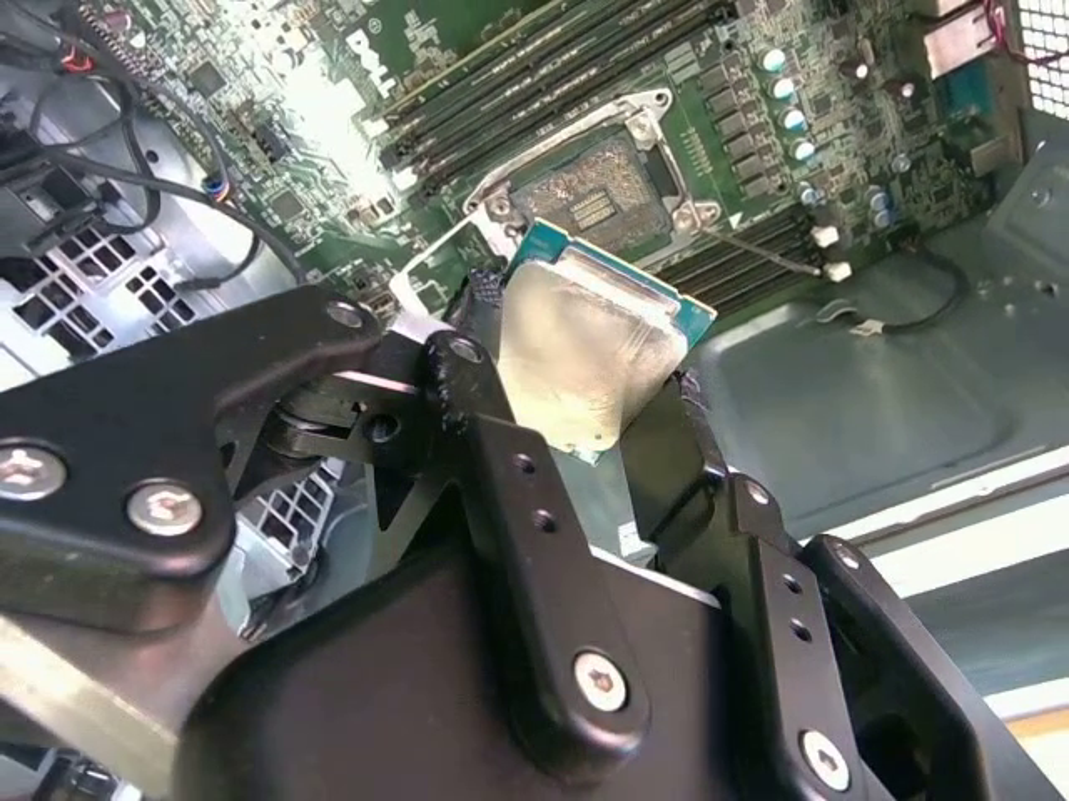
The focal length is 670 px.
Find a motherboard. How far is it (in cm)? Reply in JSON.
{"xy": [729, 146], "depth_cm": 28.4}
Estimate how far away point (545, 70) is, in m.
0.27
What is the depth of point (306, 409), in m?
0.10
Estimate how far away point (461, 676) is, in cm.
6.4
